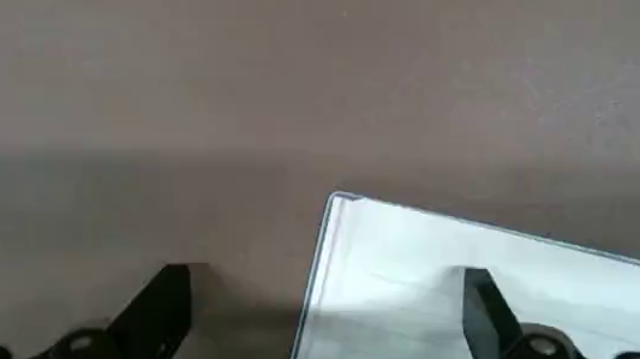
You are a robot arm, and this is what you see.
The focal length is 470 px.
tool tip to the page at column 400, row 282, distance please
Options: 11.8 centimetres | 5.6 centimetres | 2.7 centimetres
2.7 centimetres
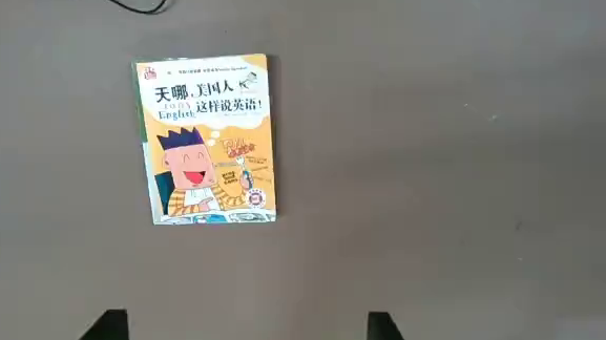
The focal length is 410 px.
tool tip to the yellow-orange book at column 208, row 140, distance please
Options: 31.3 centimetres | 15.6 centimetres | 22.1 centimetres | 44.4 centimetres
44.4 centimetres
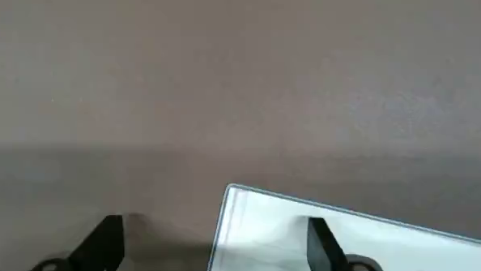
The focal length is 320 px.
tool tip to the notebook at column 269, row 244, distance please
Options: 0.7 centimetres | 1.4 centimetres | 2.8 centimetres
2.8 centimetres
